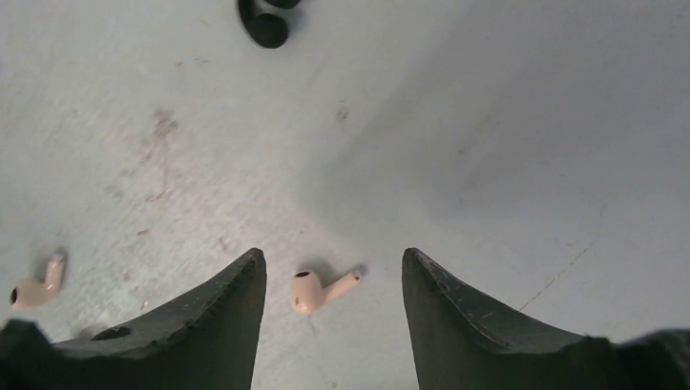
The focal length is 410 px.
* **est. distance the point at [134, 104] to the point at [478, 278] (inches):** 6.2
* **lens-to-point at [657, 81] distance (inches):** 5.6
* **camera-to-point at [244, 187] distance (inches):** 6.6
* **distance from camera to the point at [549, 330] (inches):** 3.0
* **the point at [478, 278] camera depth (inches):** 6.8
* **the point at [549, 330] → the point at [537, 228] length (inches):** 3.8
* **the point at [190, 285] observed depth (inches):** 7.4
